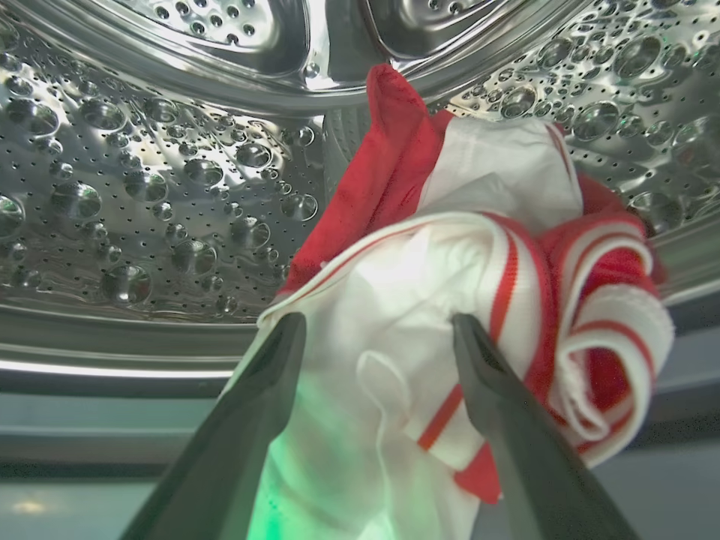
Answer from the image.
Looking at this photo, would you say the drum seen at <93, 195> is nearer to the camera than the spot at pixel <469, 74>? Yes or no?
yes

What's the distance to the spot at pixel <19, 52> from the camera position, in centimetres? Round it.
Around 24cm.

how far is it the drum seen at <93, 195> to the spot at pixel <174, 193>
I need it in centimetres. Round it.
Around 4cm.

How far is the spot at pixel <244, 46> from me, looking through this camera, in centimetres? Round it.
The spot at pixel <244, 46> sits about 29cm away.

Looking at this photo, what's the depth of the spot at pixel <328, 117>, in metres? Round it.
It's roughly 0.30m from the lens.

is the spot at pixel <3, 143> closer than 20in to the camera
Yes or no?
yes

